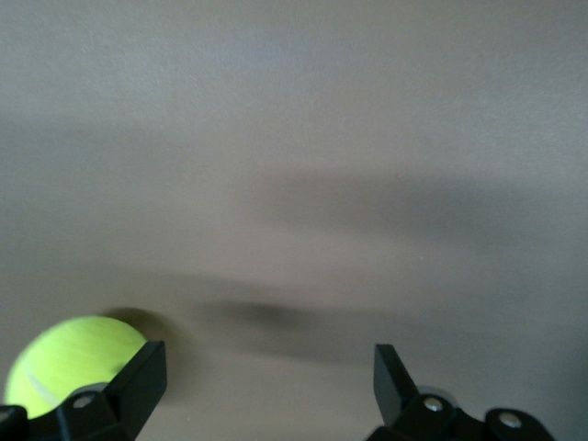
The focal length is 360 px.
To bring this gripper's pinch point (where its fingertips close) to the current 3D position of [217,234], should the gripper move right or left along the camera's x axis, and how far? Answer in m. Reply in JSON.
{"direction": "left", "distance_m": 0.034}

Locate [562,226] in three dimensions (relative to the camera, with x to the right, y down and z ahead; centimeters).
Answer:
(14.9, 0.3, 19.7)

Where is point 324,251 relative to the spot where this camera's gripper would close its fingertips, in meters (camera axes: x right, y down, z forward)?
(0.027, -0.043, 0.039)

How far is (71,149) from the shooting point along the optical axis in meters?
0.192

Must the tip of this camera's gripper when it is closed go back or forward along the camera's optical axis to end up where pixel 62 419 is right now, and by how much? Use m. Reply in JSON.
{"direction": "back", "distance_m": 0.065}

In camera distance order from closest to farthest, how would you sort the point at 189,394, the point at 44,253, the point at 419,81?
the point at 419,81, the point at 44,253, the point at 189,394

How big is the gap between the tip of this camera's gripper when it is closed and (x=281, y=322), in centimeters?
5.1

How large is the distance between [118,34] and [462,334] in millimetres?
254

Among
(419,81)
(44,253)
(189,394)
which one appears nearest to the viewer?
(419,81)

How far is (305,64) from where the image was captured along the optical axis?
18.0 cm

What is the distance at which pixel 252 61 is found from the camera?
18.0cm

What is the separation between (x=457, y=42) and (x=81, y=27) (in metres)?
0.189

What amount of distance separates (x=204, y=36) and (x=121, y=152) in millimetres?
75

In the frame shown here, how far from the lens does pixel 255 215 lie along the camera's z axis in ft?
0.653

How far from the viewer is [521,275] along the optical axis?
0.670 feet

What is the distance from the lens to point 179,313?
0.215 meters

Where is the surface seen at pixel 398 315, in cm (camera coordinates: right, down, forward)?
(6.1, 5.6, 21.2)

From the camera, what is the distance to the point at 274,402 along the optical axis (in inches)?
9.01

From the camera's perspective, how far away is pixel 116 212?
0.657ft

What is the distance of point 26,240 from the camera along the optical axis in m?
0.205

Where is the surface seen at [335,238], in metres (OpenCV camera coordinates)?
(0.022, 0.009, 0.201)

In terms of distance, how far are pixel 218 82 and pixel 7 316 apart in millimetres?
193

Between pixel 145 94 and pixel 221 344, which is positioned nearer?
pixel 145 94

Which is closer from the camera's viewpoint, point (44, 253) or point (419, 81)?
point (419, 81)

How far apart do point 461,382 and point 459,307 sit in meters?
0.053

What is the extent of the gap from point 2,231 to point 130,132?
9.9 cm
